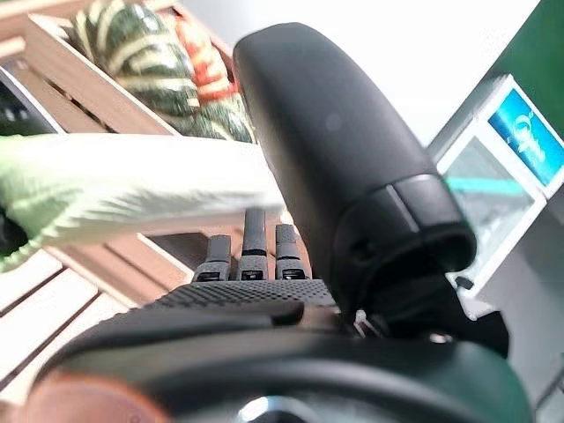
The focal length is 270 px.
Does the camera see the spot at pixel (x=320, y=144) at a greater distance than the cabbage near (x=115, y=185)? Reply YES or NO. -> NO
